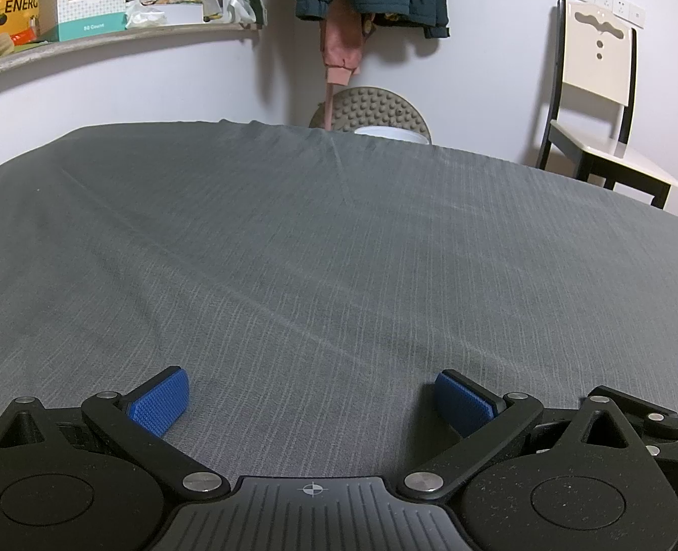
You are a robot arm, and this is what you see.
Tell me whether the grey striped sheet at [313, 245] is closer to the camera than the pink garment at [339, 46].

Yes

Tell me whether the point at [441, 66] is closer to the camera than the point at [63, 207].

No

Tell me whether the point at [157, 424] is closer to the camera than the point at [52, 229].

Yes

